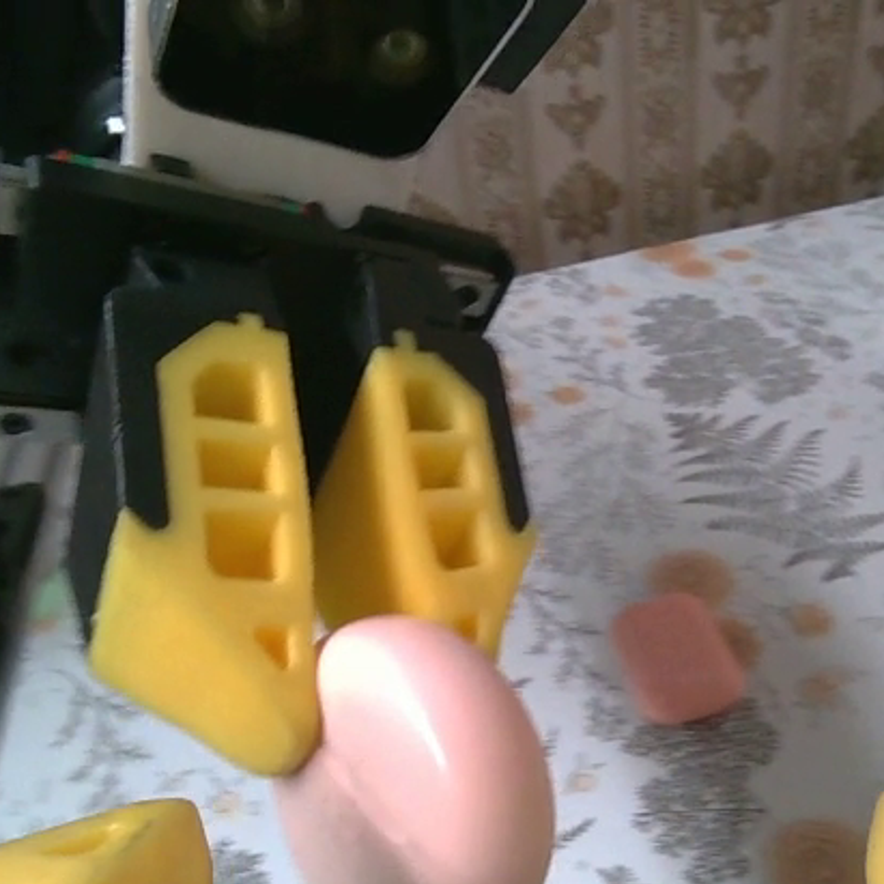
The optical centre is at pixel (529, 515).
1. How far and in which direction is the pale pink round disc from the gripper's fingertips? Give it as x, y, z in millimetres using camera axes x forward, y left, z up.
(9, 14, -1)
